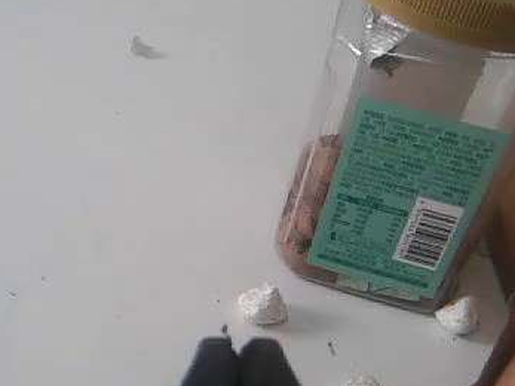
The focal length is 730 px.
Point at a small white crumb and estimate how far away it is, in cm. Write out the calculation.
Pixel: (263, 306)
Edges: (243, 315), (282, 299)
Size in the image = √((282 − 243)² + (315 − 299)²) = 42 px
True size ≈ 1.8 cm
Distance from the camera = focal length × true size / size in the image = 730 × 1.8 / 42 = 31.3 cm
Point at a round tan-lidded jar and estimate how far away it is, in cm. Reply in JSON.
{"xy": [457, 14], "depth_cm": 26.3}
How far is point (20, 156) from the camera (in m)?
0.395
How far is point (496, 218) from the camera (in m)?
0.394
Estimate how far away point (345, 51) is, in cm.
29.2
